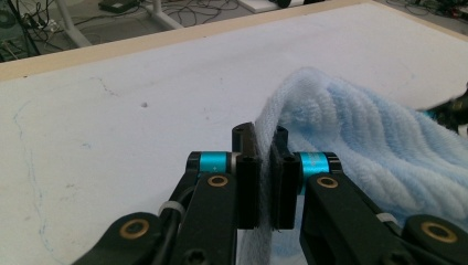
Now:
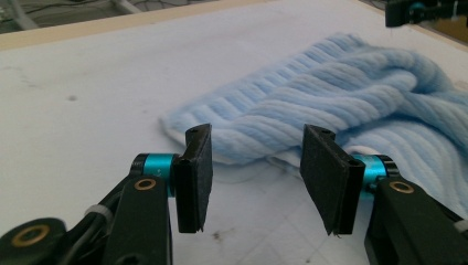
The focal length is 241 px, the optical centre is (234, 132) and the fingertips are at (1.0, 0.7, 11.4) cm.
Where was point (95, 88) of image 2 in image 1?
[162, 97]
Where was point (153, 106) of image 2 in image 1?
[214, 113]
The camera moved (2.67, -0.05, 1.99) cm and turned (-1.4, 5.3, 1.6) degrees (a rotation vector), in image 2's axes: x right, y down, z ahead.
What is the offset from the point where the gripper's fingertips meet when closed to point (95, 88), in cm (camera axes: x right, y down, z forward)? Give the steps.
Match in image 1: (162, 97)
Lens distortion: small
Corrected for the turn = (162, 97) rotated by (1.4, -5.3, -1.6) degrees = (136, 92)
Shift in x = 136 - 95 = 41 px
Pixels from centre = 136 - 234 = -98 px
Depth = (focal length * move right - pixels from centre * move ahead) / shift = (241 * 2.67 - (-98) * 1.99) / 41 = (643.47 - (-195.02)) / 41 = 838.49 / 41 = 20.5 cm
Right of the camera = (x - centre x) * depth / focal length = (95 - 234) * 20.5 / 241 = -11.8 cm
Down from the camera = (y - centre y) * depth / focal length = (88 - 132) * 20.5 / 241 = -3.7 cm
From the fingertips = (right, down, depth) - fingertips = (-11.8, -3.7, 20.5) - (1.0, 0.7, 11.4) = (-12.8, -4.4, 9.1) cm
If I closed now, would that point be between the fingertips? no
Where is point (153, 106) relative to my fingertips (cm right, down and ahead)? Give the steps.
Match in image 1: (214, 113)
Lens distortion: small
Corrected for the turn = (214, 113) rotated by (1.4, -5.3, -1.6) degrees = (191, 108)
Shift in x = 191 - 153 = 38 px
Pixels from centre = 191 - 234 = -43 px
Depth = (focal length * move right - pixels from centre * move ahead) / shift = (241 * 2.67 - (-43) * 1.99) / 38 = (643.47 - (-85.57)) / 38 = 729.04 / 38 = 19.2 cm
Right of the camera = (x - centre x) * depth / focal length = (153 - 234) * 19.2 / 241 = -6.5 cm
Down from the camera = (y - centre y) * depth / focal length = (106 - 132) * 19.2 / 241 = -2.1 cm
From the fingertips = (right, down, depth) - fingertips = (-6.5, -2.1, 19.2) - (1.0, 0.7, 11.4) = (-7.5, -2.8, 7.8) cm
If I closed now, would that point be between the fingertips? no
